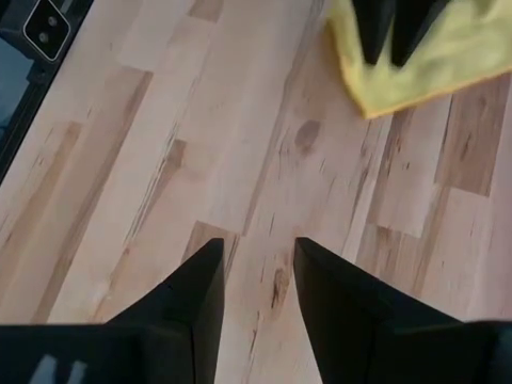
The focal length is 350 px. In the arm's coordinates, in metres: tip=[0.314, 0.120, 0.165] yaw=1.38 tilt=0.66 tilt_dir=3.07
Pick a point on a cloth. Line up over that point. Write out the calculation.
Cloth: pixel (491, 35)
Spot straight below the gripper: (261, 279)
Gap right in the picture ~ 0.202 m
Gap up in the picture ~ 0.203 m
Picture right, in the arm's axes = (cos(yaw), sin(yaw)) = (cos(1.38), sin(1.38)) = (0.190, 0.982)
Picture up, in the arm's axes = (-sin(yaw), cos(yaw)) = (-0.982, 0.190)
Move = gap right * picture right + gap up * picture up = 0.202 * (0.190, 0.982) + 0.203 * (-0.982, 0.190) = (-0.161, 0.237) m
Target = tip + move = (0.314, 0.120) + (-0.161, 0.237) = (0.153, 0.357) m
Distance to move = sqrt((-0.161)**2 + 0.237**2) = 0.287 m
Already lined up (within 0.02 m)? 0.287 >= 0.02, so no
